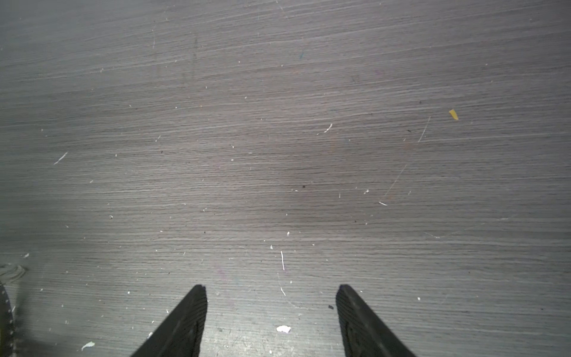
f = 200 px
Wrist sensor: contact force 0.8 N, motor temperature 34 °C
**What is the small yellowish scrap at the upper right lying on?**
The dark wood-grain surface.

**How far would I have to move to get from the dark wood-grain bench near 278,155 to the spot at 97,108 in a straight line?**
0.254 metres.

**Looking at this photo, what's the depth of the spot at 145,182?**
0.235 metres.

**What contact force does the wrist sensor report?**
0.8 N

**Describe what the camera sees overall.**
The view is mostly a dark grey-brown surface with a streaky wood-grain pattern, littered with small pale specks and scraps. Two black gripper fingers reach in from the bottom edge. Part of a dark object shows at the lower left edge.

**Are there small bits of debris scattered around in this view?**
Yes, many small bits.

